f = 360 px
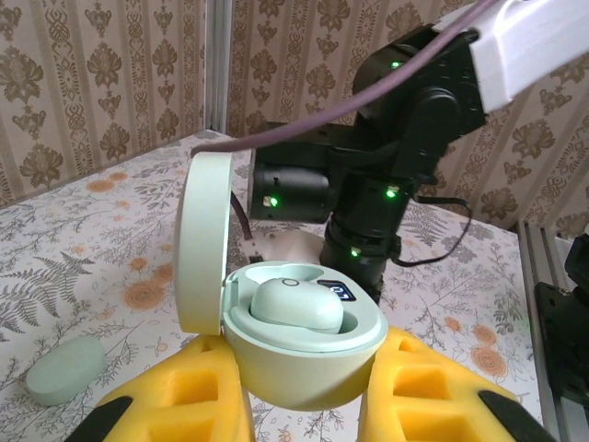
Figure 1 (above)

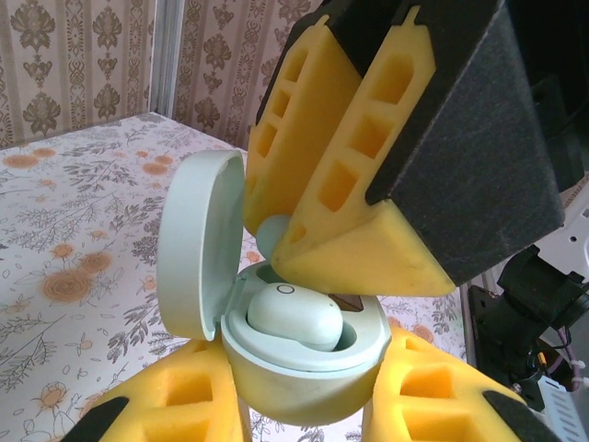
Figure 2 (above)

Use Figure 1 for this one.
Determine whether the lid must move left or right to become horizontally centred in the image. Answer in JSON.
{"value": "right"}
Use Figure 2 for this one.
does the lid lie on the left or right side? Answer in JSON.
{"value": "left"}
